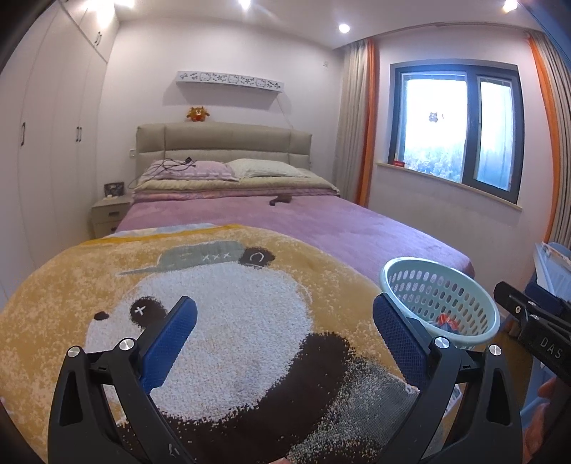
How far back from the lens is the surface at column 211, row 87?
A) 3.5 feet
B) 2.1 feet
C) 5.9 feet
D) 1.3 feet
C
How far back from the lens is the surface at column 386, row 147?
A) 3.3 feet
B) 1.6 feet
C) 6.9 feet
C
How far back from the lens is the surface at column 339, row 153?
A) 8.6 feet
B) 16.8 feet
A
